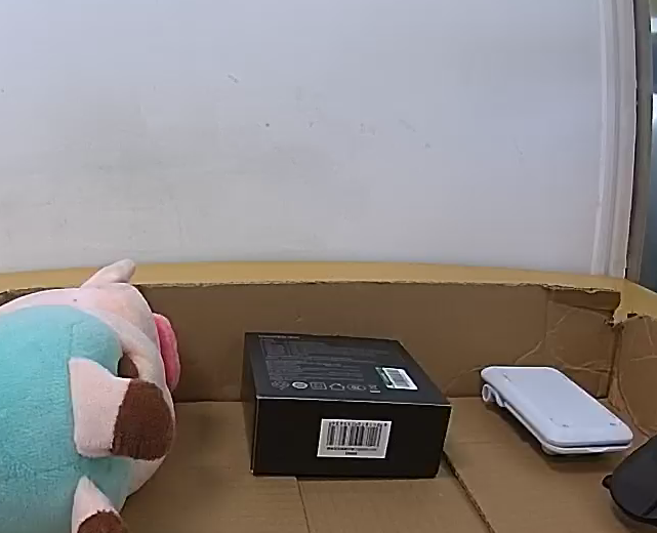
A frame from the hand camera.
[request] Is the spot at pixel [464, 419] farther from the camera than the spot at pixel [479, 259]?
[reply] no
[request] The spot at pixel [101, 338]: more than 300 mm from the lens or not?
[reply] no
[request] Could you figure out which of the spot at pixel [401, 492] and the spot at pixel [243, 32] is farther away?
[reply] the spot at pixel [243, 32]
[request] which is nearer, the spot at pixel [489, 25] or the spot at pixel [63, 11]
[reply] the spot at pixel [63, 11]
